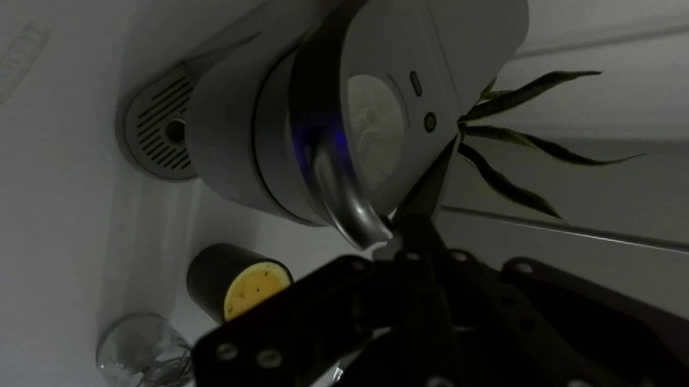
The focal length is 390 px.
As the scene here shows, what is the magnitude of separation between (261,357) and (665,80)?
932 mm

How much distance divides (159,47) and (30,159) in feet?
0.540

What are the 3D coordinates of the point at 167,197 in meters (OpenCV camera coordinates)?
(-0.201, 0.003, 0.446)

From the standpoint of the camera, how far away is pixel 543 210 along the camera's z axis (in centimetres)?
52.6

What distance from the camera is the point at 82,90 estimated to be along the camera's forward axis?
1.245ft

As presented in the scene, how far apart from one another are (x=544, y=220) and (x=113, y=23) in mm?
716

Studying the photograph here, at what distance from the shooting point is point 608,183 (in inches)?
36.64

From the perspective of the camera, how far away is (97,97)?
0.388 m

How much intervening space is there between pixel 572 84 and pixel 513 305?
91.6 centimetres

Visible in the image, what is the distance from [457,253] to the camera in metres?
0.130

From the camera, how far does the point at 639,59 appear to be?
28.33 inches

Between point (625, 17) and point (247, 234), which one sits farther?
point (625, 17)

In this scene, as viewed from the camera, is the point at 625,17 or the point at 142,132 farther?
the point at 625,17

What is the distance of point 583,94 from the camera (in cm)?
86.1

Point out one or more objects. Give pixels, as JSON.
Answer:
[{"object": "shiny handle", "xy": [345, 188]}]

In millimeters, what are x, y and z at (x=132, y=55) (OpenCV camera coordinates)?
(-218, -144, 404)

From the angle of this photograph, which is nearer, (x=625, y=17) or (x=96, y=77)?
(x=96, y=77)

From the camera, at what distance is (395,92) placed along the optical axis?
220mm
